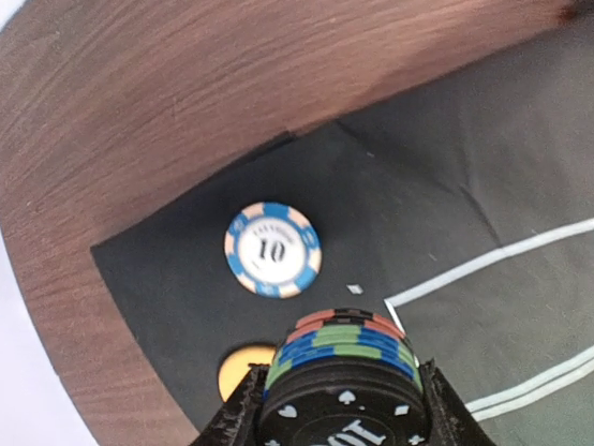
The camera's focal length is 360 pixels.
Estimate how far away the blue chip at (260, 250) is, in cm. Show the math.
Real size: about 4.1 cm
Opposite edges: (225, 250), (320, 250)
Apparent size = 320 - 225 = 95 px
Depth = focal length * real size / apparent size = 360 * 4.1 / 95 = 15.5 cm
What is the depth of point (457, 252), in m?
0.138
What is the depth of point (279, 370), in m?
0.077
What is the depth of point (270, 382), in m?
0.076
